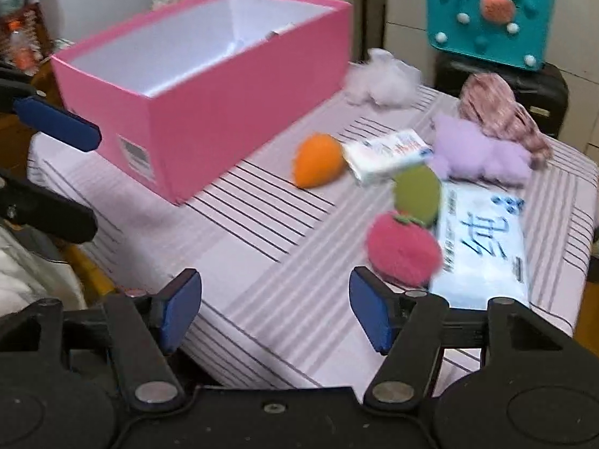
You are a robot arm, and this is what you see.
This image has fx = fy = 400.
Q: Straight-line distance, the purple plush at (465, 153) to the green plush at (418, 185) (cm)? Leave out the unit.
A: 7.2
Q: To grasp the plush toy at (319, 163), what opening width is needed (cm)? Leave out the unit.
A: 4.3
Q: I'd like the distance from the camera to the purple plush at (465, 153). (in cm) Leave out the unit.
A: 32.7
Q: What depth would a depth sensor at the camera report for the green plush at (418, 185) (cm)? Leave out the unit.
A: 29.7
